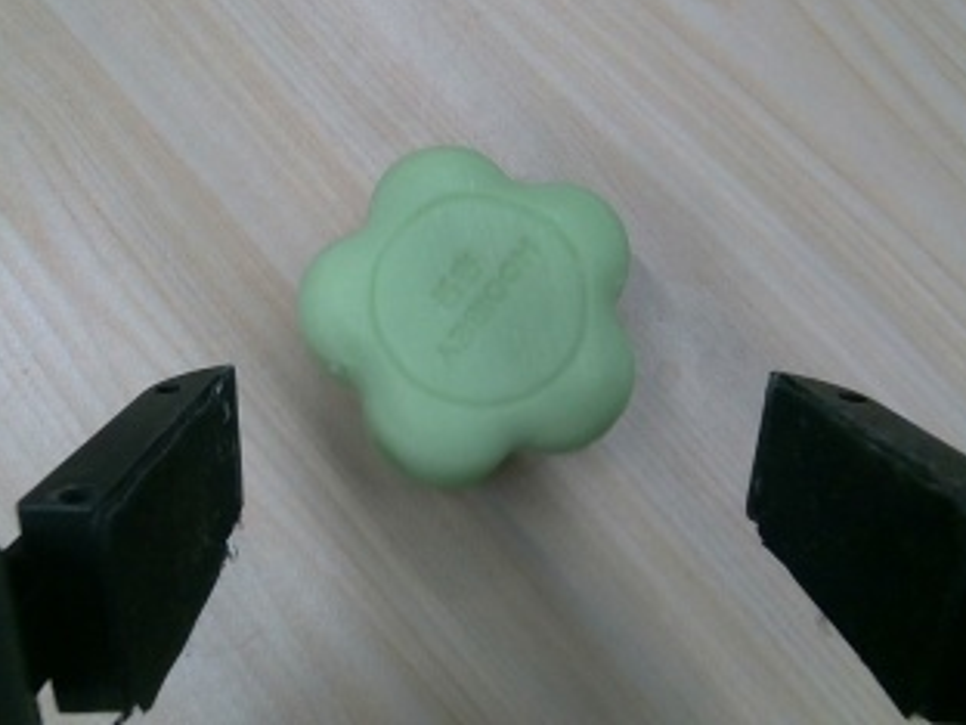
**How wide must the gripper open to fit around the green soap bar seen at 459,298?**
Around 5.7 centimetres

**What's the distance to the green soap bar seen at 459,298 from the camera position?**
Around 12.1 centimetres

